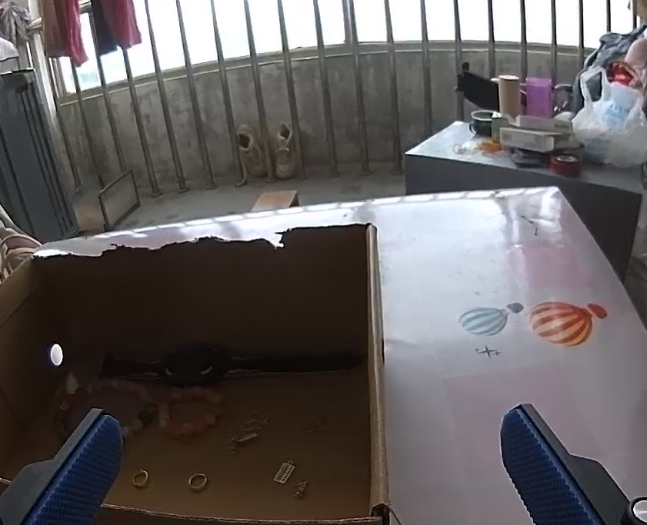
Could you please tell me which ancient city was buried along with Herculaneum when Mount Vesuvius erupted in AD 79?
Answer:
Pompeii was buried along with Herculaneum in that eruption.
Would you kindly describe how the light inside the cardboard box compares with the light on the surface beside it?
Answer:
The inside of the box is in dark shadow, while the surface beside it is brightly lit.
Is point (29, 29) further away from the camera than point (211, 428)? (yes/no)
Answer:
yes
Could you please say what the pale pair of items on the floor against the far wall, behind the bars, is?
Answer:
A pair of shoes
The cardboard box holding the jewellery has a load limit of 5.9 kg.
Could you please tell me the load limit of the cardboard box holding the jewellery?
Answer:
The cardboard box has a load limit of 5.9 kg.
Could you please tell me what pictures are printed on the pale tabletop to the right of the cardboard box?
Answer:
The tabletop is printed with striped hot-air balloons, one orange and one bluish.
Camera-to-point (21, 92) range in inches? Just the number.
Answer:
50.9
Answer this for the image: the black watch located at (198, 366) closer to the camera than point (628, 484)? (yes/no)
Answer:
no
